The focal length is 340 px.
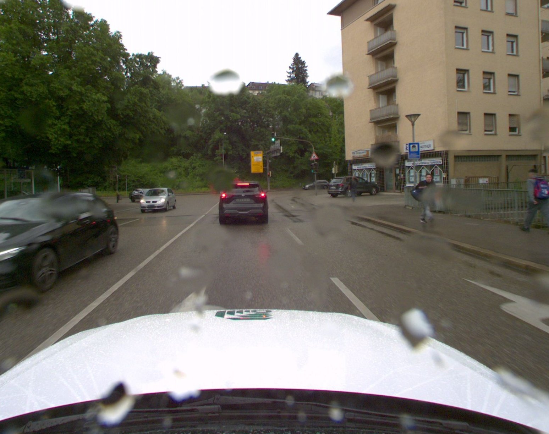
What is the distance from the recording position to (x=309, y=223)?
42.0ft

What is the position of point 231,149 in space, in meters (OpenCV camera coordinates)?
(-8.39, -12.56, 63.63)

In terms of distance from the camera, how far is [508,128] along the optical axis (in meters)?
25.9

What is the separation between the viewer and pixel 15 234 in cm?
469

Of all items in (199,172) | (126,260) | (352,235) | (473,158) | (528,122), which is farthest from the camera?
(199,172)

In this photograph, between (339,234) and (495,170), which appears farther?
(495,170)

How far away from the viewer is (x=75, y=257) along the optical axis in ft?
19.0

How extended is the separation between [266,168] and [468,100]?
144 ft

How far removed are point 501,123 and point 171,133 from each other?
53.5m

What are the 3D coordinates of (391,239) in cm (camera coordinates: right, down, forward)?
(291, 53, 924)

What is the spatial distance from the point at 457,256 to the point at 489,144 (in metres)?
21.7

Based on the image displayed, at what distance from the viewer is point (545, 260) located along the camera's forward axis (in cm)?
643

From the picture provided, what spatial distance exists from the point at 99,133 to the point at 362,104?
22.0m

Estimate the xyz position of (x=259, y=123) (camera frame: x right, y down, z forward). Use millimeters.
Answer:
(-2898, -16446, 60133)

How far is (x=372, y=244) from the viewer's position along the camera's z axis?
8.62 meters

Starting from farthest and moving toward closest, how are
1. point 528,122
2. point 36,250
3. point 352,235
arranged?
1. point 528,122
2. point 352,235
3. point 36,250

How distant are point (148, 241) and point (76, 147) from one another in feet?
52.0

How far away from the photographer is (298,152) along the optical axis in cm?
7433

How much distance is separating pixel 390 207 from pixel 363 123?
15588 mm

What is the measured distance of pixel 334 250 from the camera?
311 inches

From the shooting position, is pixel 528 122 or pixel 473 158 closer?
pixel 473 158

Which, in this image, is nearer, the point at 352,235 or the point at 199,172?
the point at 352,235

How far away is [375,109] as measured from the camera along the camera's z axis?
1126 inches
